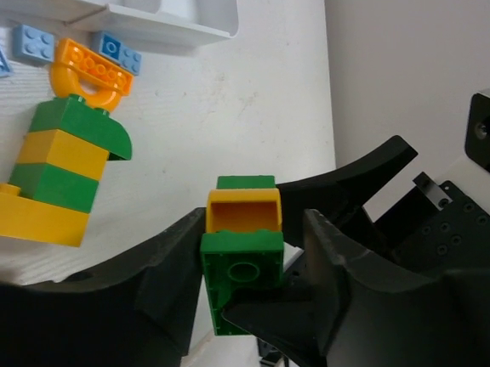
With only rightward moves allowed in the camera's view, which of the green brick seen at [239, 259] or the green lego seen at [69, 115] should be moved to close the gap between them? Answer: The green lego.
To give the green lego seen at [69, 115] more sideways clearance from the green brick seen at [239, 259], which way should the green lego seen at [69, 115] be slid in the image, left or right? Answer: Left.
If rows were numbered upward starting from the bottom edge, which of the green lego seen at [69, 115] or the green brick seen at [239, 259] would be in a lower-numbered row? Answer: The green brick.
